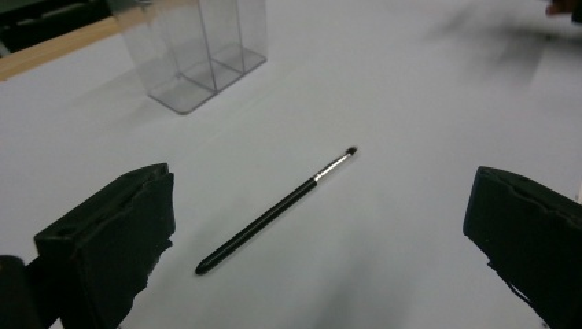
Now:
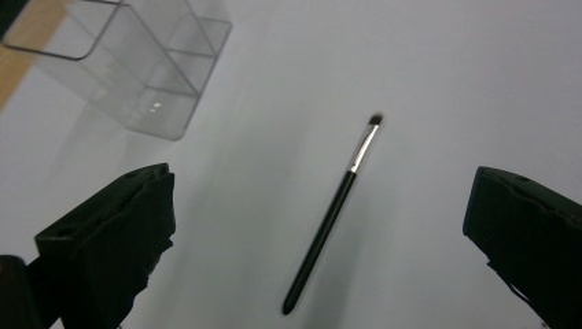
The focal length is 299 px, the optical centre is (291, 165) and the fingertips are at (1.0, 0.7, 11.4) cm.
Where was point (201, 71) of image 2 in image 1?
[227, 78]
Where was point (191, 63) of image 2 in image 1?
[223, 72]
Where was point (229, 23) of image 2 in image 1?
[265, 58]
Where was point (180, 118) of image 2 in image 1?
[193, 101]
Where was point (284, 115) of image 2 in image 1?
[277, 127]
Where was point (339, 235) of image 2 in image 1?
[284, 224]
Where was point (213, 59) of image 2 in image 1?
[240, 74]
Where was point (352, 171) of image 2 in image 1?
[314, 180]
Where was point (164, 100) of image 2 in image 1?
[188, 86]
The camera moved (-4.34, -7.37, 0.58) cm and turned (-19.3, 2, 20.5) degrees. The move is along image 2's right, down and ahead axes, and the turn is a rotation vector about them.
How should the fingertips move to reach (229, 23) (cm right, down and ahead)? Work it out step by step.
Match in image 1: (265, 58)
Lens distortion: small
With the camera's turn undone = (265, 58) rotated by (19.3, -2, -20.5) degrees = (185, -53)
Disparity in y = -53 - 23 = -76 px
Pixels from centre = -53 - 165 = -218 px
Depth = (focal length * move down - pixels from centre * move ahead) / disparity = (299 * (-7.37) - (-218) * 0.58) / (-76) = (-2203.63 - (-126.44)) / (-76) = -2077.19 / (-76) = 27.3 cm
Right of the camera = (x - centre x) * depth / focal length = (229 - 291) * 27.3 / 299 = -5.7 cm
Down from the camera = (y - centre y) * depth / focal length = (23 - 165) * 27.3 / 299 = -13.0 cm
Offset = (right, down, depth) - fingertips = (-5.7, -13.0, 27.3) - (1.0, 0.7, 11.4) = (-6.7, -13.7, 15.9) cm
Would closing now pinch that exact spot? no
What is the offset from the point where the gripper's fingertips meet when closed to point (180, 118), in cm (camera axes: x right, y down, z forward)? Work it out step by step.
Match in image 1: (193, 101)
Lens distortion: small
With the camera's turn undone = (193, 101) rotated by (19.3, -2, -20.5) degrees = (131, 32)
Disparity in y = 32 - 118 = -86 px
Pixels from centre = 32 - 165 = -133 px
Depth = (focal length * move down - pixels from centre * move ahead) / disparity = (299 * (-7.37) - (-133) * 0.58) / (-86) = (-2203.63 - (-77.14)) / (-86) = -2126.49 / (-86) = 24.7 cm
Right of the camera = (x - centre x) * depth / focal length = (180 - 291) * 24.7 / 299 = -9.2 cm
Down from the camera = (y - centre y) * depth / focal length = (118 - 165) * 24.7 / 299 = -3.9 cm
Offset = (right, down, depth) - fingertips = (-9.2, -3.9, 24.7) - (1.0, 0.7, 11.4) = (-10.2, -4.6, 13.3) cm
Would closing now pinch that exact spot? no
